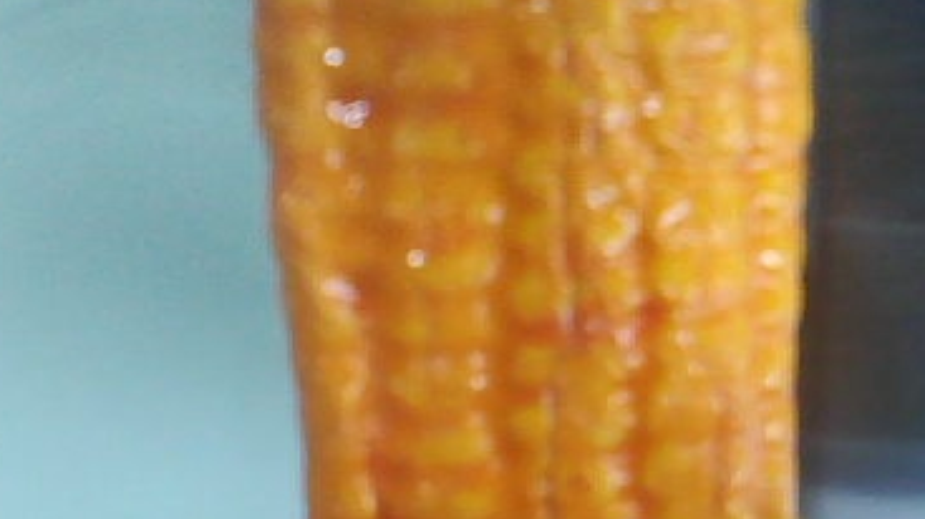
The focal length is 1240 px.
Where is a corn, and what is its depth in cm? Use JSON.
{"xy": [535, 46], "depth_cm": 8.1}
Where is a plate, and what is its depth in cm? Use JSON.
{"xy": [8, 416], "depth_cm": 22.9}
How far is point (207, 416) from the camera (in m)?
0.222
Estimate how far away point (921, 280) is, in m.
0.167
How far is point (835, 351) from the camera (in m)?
0.170
